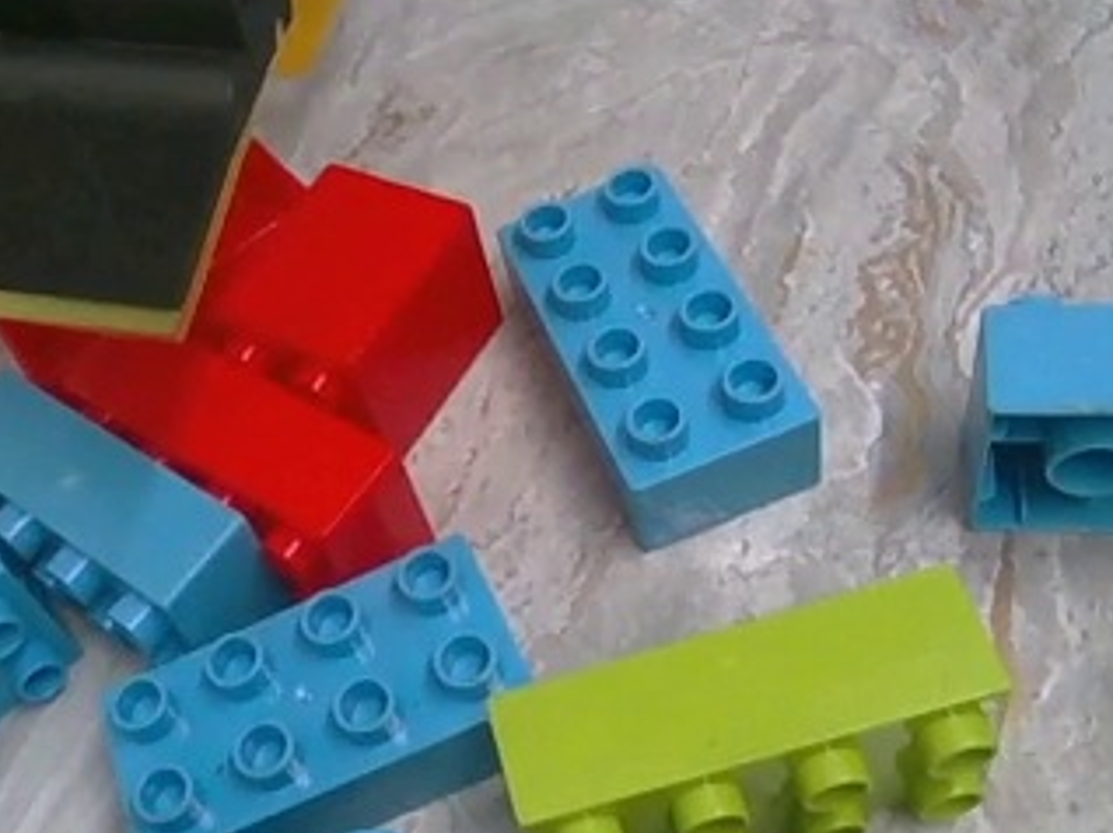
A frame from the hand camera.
| object width the blue brick seen at (680, 379) | 3.2 cm |
| the long green lego seen at (806, 719) long side | 6.3 cm |
| the blue brick seen at (680, 379) depth | 22.1 cm |
